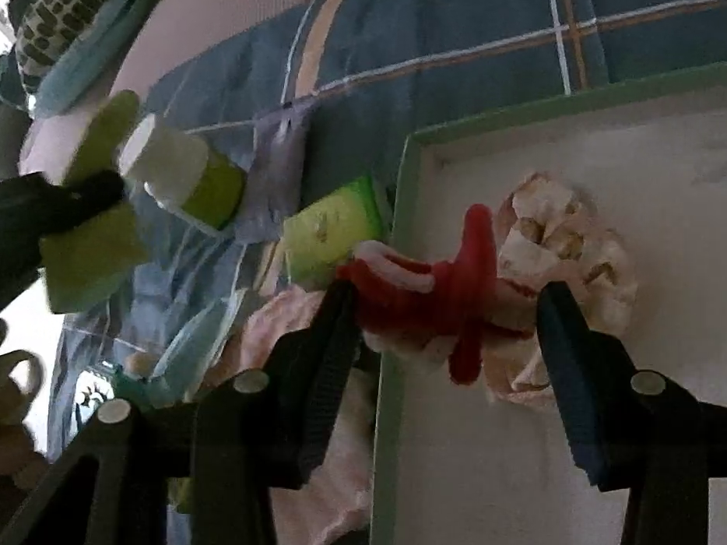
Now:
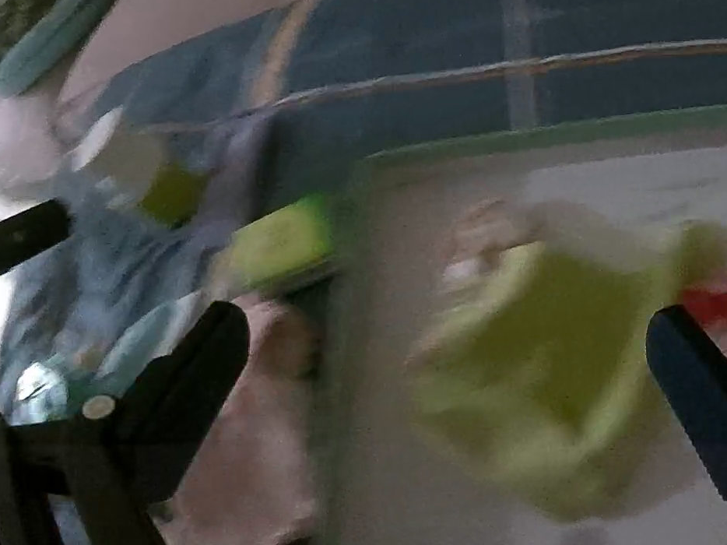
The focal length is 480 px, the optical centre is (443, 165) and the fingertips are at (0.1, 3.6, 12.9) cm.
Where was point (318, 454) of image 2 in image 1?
[372, 442]
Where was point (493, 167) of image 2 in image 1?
[540, 136]
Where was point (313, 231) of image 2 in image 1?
[361, 216]
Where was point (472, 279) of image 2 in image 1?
[524, 251]
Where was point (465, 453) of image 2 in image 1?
[523, 428]
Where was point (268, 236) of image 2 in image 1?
[315, 225]
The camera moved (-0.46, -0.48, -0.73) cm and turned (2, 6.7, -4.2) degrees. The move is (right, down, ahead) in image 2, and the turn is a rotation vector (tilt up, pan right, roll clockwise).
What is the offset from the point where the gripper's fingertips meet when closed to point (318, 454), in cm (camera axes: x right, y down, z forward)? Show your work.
In image 1: (372, 442)
Lens distortion: too large to triangulate
Estimated depth: about 18.5 cm
Right of the camera: about -5.7 cm
Down from the camera: about 13.2 cm
From the fingertips = (right, down, depth) - fingertips = (-5.7, 13.2, 18.5) - (0.1, 3.6, 12.9) = (-5.8, 9.6, 5.6) cm
Between the fingers? no
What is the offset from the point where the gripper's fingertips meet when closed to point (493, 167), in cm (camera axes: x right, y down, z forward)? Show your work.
In image 1: (540, 136)
Lens distortion: small
With the camera's turn undone = (540, 136) rotated by (-2, -6.7, 4.2) degrees = (484, 158)
Shift in x = 484 - 493 = -9 px, too small to triangulate
Estimated depth: about 25.1 cm
Right of the camera = (x - centre x) * depth / focal length = (493 - 443) * 25.1 / 480 = 2.6 cm
Down from the camera = (y - centre y) * depth / focal length = (167 - 165) * 25.1 / 480 = 0.1 cm
From the fingertips = (right, down, depth) - fingertips = (2.6, 0.1, 25.1) - (0.1, 3.6, 12.9) = (2.5, -3.5, 12.2) cm
Between the fingers? no
